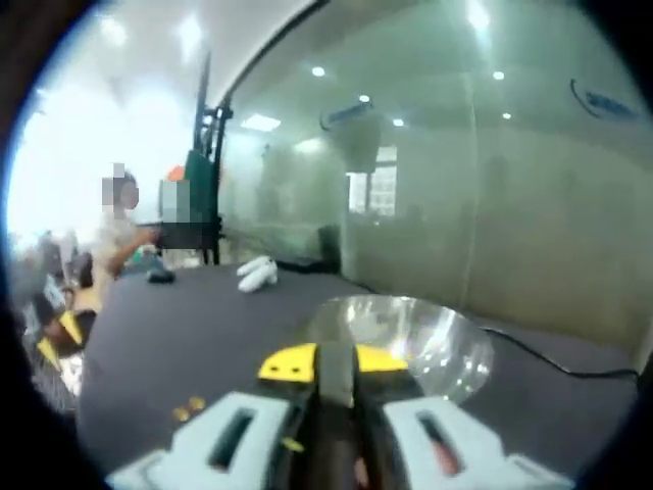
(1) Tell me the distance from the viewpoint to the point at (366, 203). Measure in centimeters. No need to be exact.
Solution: The depth is 62 centimeters.
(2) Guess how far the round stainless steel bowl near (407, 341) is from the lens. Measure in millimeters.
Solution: 229 millimeters, roughly.
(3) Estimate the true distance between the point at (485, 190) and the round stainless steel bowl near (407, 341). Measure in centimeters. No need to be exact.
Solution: Looks like 36 centimeters.
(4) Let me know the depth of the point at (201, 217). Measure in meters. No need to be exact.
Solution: It's 0.77 meters away.
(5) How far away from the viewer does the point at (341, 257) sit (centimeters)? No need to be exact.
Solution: Close to 73 centimeters.
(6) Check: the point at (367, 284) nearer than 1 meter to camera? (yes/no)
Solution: yes
